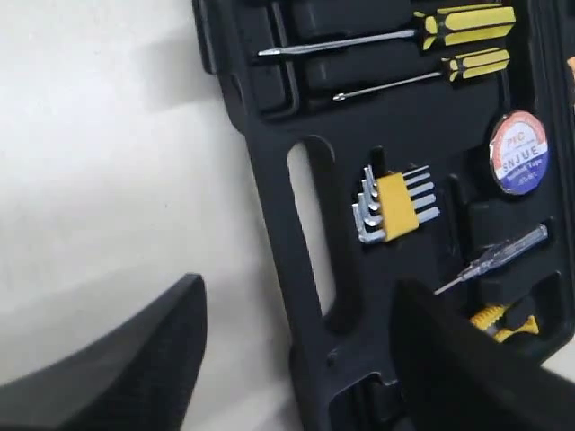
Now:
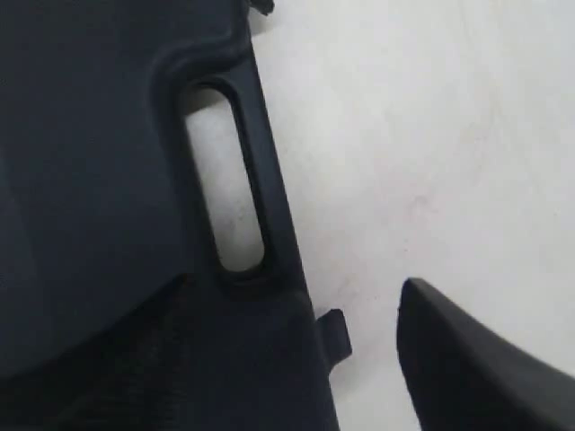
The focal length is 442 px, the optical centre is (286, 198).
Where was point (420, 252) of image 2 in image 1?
out of view
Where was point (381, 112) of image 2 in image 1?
out of view
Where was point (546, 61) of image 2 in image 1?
out of view
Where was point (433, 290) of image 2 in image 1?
on the gripper
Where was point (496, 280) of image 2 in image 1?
out of view
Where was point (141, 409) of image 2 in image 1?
on the gripper
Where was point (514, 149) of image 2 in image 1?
out of view
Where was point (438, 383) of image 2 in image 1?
on the gripper
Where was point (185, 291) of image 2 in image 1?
on the gripper
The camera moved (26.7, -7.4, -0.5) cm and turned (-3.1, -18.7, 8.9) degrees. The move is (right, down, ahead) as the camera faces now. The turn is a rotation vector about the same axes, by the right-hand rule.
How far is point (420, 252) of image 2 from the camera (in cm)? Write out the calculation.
Match in image 1: out of view, so can't triangulate
Estimated depth ~ 27.4 cm
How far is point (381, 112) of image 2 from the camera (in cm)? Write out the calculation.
Match in image 1: out of view, so can't triangulate
Estimated depth ~ 26.0 cm
